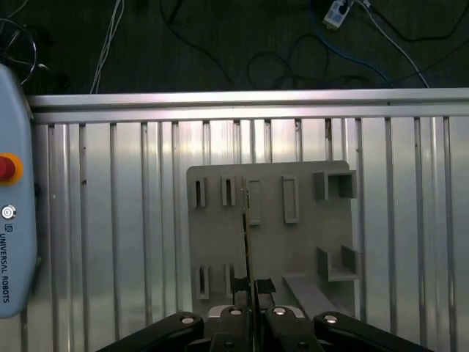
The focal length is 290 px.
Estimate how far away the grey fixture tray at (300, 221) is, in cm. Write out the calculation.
True span ~ 20.4 cm
Opposite edges: (190, 243), (351, 237)
Span in the image = sqrt((351 - 190)**2 + (243 - 237)**2) = 161 px
Distance = focal length * true span / span in the image = 290 * 20.4 / 161 = 36.7 cm
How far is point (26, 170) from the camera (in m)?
0.330
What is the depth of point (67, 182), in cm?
37.2
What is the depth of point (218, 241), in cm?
36.3
